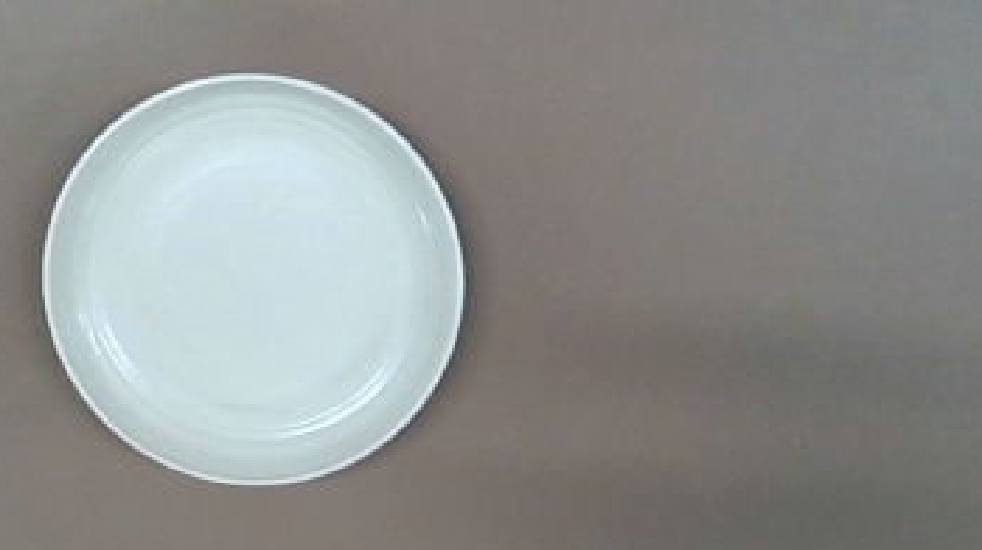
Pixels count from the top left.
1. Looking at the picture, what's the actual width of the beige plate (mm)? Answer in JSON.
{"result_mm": 200}
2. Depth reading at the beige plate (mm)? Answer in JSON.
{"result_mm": 532}
